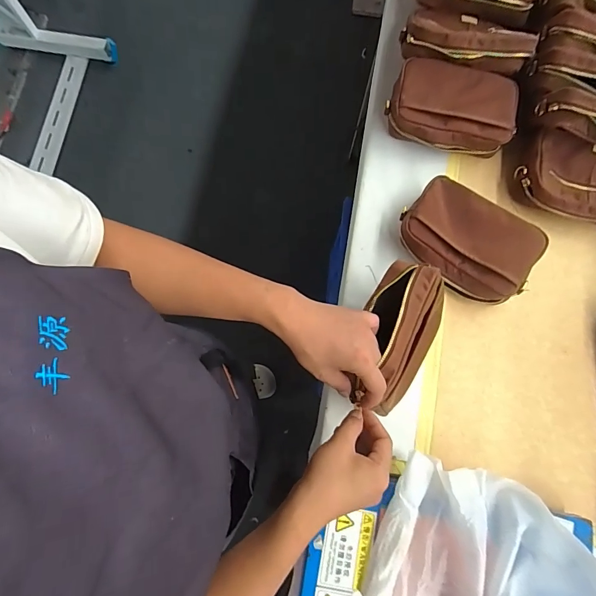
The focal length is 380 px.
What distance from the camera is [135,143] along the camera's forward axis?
165.2cm

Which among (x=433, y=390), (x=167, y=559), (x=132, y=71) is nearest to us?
(x=167, y=559)

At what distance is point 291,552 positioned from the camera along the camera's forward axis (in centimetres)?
32.7

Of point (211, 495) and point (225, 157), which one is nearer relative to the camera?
point (211, 495)

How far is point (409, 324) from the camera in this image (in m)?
0.431

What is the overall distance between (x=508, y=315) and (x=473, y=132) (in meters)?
0.279

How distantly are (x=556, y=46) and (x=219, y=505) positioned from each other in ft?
2.437

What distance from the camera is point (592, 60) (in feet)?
1.744

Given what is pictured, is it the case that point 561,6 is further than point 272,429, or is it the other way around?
point 272,429

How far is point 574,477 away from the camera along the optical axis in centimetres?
51.2

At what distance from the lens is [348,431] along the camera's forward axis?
0.392m

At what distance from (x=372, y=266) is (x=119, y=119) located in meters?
1.484

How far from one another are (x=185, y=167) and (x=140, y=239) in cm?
152.9

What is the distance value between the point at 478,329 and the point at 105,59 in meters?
1.693

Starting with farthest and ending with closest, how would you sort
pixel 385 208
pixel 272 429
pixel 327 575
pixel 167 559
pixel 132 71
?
pixel 132 71, pixel 272 429, pixel 385 208, pixel 327 575, pixel 167 559

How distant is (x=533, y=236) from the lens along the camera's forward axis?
0.524m

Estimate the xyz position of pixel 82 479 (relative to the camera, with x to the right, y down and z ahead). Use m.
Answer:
(-0.112, 0.095, 0.196)

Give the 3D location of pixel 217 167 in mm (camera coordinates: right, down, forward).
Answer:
(-378, -617, 1775)

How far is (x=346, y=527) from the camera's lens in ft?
1.499

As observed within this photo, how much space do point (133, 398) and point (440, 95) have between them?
1.962ft

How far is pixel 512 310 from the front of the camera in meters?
0.566

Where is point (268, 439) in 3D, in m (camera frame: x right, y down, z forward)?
(-0.099, 0.470, 1.251)

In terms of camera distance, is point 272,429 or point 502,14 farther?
point 272,429
